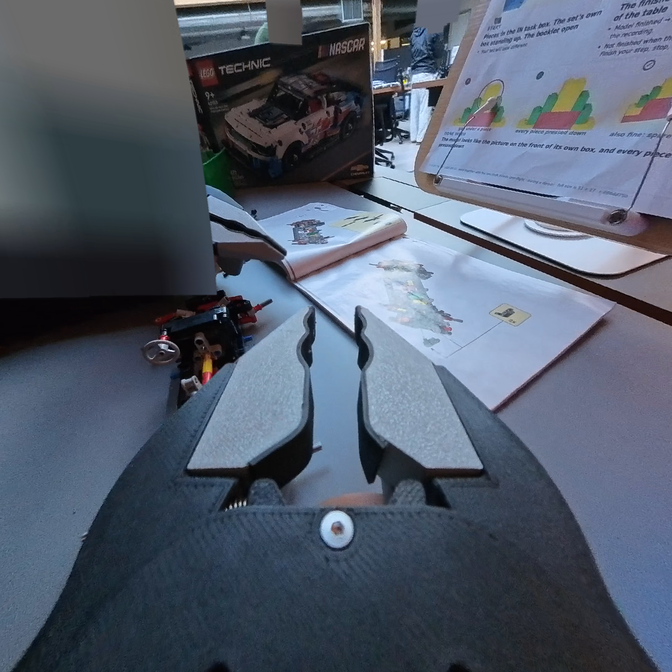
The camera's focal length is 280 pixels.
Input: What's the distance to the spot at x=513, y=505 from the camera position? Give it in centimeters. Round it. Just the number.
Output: 6
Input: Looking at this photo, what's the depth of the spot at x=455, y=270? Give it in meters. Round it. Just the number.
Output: 0.33
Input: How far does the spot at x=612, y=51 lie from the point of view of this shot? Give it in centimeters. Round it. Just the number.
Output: 24
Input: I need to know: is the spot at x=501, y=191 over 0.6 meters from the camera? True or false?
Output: False.
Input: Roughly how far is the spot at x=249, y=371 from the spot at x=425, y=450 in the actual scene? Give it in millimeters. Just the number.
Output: 57
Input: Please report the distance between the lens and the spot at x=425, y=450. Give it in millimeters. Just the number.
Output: 68
